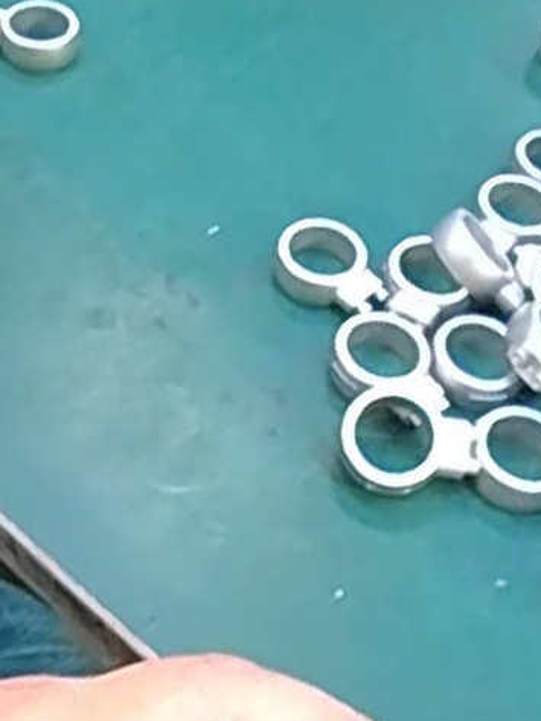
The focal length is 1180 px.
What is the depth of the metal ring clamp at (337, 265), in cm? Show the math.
Endpoints: (276, 281), (382, 282)
Real size ≈ 3.0 cm
Size in pixels = sqrt((382 - 276)^2 + (282 - 281)^2) = 106 px
Distance = focal length * real size / size in pixels = 1180 * 3.0 / 106 = 33.4 cm
